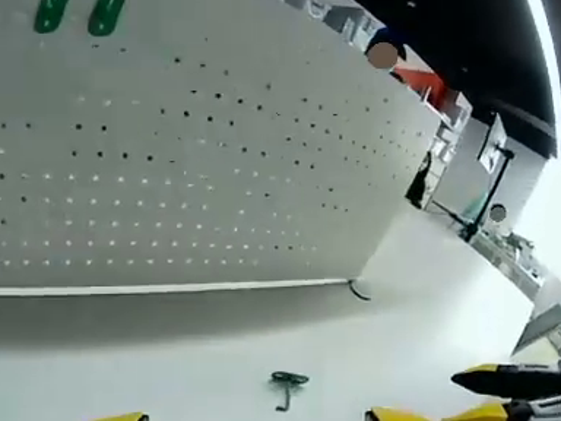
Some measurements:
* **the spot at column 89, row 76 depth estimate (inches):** 8.7
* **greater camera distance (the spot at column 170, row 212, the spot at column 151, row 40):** spot at column 170, row 212
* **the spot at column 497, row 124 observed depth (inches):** 65.9
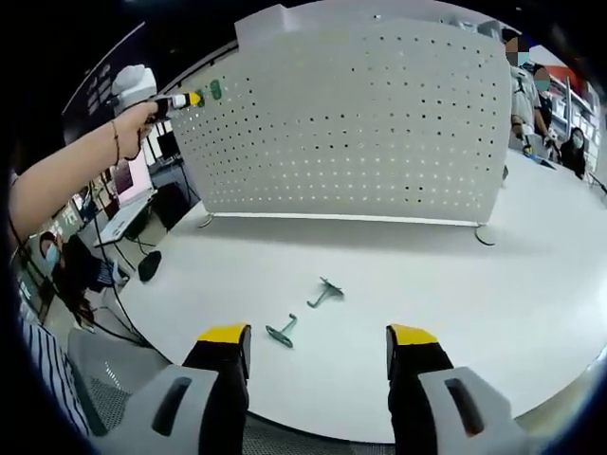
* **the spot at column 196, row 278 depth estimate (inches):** 13.7
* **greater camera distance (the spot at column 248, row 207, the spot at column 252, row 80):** spot at column 248, row 207
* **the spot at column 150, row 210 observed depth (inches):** 104.1
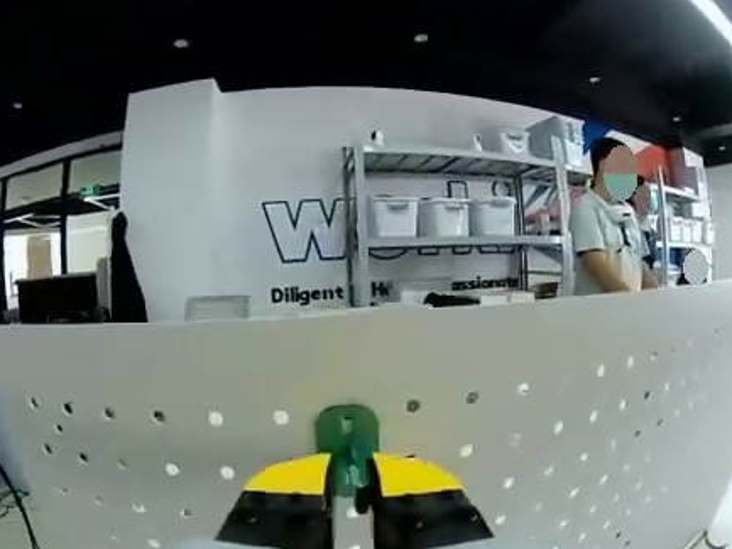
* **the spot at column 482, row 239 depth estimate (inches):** 90.2
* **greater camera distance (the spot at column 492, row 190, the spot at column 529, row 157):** spot at column 492, row 190
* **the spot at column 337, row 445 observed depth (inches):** 4.9
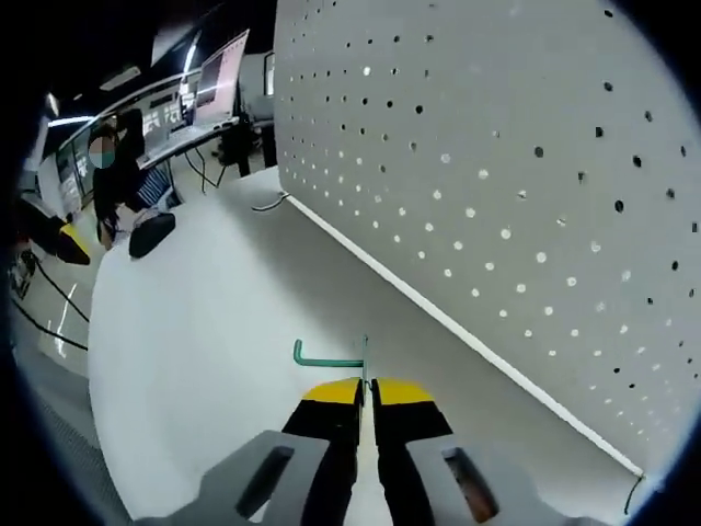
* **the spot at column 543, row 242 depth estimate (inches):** 3.9
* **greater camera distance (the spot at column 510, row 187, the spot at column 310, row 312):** spot at column 310, row 312
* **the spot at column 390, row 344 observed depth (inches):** 6.9
